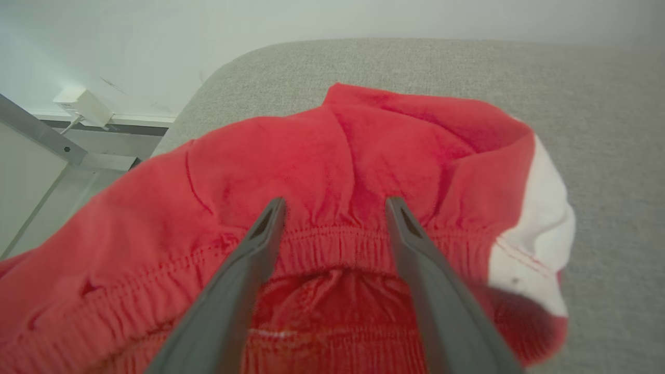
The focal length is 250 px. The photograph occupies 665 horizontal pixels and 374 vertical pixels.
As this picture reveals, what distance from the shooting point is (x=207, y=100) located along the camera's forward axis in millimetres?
204

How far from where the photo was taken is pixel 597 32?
0.26 m

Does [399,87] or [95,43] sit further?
[95,43]

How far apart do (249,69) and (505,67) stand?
0.671ft

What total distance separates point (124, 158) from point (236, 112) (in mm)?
619

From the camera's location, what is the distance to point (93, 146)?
2.066ft

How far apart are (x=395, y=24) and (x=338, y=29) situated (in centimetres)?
7.1

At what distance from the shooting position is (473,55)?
183 millimetres

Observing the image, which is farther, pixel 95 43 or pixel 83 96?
pixel 83 96

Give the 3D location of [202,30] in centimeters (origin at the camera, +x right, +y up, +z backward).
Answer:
(-18.9, 24.3, -35.6)

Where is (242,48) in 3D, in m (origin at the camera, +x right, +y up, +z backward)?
(-0.133, 0.222, -0.367)

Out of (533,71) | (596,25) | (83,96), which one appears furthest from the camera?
(83,96)

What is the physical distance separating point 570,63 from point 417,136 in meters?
0.15

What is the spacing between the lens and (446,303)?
0.211 feet

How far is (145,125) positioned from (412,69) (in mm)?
637

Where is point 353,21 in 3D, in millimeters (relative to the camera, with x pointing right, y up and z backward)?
(26, 222, -310)

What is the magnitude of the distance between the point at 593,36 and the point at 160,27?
57.2 centimetres

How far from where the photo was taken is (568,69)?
0.17 meters

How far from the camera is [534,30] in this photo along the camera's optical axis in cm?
27.9

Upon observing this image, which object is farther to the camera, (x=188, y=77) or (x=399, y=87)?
(x=188, y=77)

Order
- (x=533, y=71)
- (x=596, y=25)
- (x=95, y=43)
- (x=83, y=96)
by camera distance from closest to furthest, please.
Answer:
1. (x=533, y=71)
2. (x=596, y=25)
3. (x=95, y=43)
4. (x=83, y=96)

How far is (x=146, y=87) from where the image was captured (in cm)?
47.0

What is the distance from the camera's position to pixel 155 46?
0.39 m
